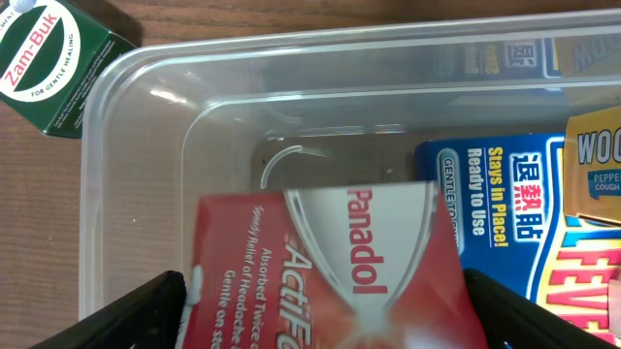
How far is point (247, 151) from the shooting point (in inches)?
6.90

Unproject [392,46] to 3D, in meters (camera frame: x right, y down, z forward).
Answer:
(0.018, -0.029, 0.071)

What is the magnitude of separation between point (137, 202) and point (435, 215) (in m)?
0.081

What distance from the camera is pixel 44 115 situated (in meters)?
0.161

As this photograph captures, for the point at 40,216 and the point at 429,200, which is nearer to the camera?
the point at 429,200

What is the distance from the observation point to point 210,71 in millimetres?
82

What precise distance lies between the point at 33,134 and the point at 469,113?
0.826ft

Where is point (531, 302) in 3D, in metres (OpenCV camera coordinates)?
(0.049, 0.029, 0.071)

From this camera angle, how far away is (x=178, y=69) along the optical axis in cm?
8.0

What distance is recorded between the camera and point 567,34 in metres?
0.067

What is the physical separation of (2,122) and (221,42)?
0.675 feet

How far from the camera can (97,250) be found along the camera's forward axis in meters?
0.078

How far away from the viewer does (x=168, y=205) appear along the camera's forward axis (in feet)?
0.334

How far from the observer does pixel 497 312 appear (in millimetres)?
74

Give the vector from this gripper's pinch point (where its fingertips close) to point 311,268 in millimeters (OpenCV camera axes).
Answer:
(1, -11, -18)

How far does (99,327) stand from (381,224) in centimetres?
6.4

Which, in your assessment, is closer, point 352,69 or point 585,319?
point 352,69

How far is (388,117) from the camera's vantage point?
6.45 inches

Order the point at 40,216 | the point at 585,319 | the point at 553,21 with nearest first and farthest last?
the point at 553,21
the point at 585,319
the point at 40,216

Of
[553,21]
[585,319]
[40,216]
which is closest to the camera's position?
[553,21]

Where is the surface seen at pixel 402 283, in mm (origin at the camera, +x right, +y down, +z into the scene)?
(21, 26, 75)

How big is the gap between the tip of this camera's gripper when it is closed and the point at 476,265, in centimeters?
7.8

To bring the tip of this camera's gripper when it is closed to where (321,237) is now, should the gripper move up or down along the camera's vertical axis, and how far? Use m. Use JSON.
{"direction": "up", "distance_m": 0.018}

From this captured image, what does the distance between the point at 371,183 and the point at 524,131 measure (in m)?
0.079

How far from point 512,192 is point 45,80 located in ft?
0.757

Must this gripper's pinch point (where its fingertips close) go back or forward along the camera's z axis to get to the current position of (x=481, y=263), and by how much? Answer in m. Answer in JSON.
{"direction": "forward", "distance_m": 0.036}

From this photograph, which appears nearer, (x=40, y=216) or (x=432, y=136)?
(x=432, y=136)
